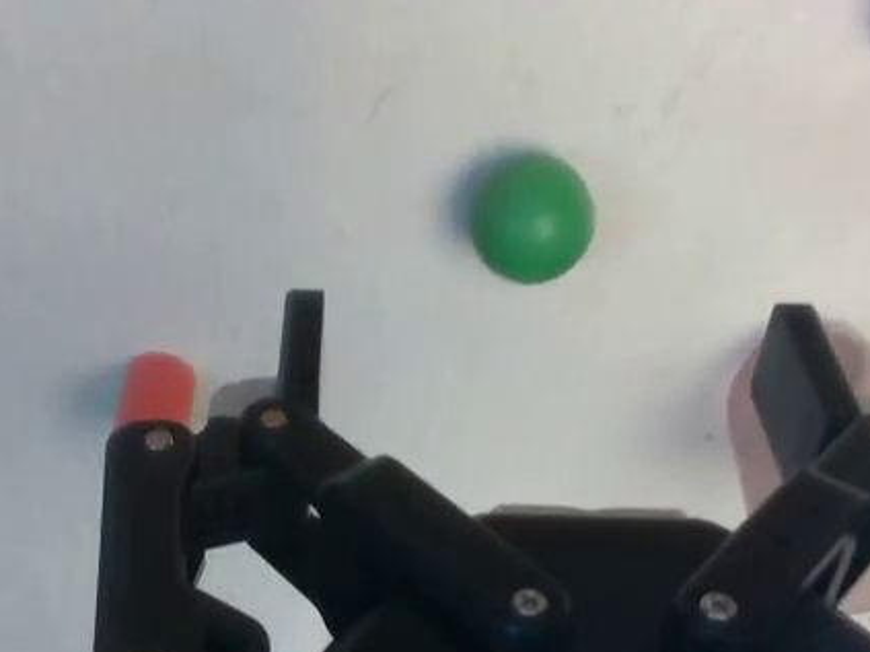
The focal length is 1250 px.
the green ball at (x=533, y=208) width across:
4.1cm
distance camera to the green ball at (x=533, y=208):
41.9cm
